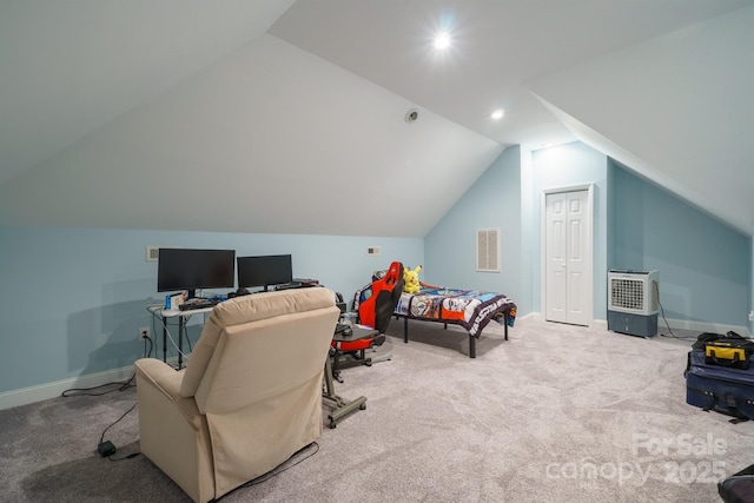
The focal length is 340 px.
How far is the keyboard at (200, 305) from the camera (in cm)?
305.5
